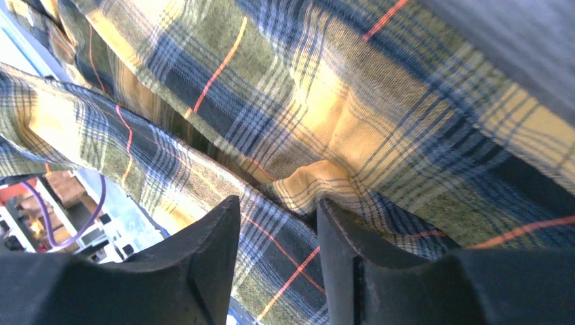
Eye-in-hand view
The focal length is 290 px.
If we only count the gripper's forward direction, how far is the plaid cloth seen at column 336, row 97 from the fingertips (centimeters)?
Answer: 0.9 centimeters
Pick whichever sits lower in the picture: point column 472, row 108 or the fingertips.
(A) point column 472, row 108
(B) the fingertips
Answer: B
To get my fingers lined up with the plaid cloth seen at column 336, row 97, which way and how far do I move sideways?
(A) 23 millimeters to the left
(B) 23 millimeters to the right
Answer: B
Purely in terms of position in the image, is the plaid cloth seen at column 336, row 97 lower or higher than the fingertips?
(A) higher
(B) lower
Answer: A
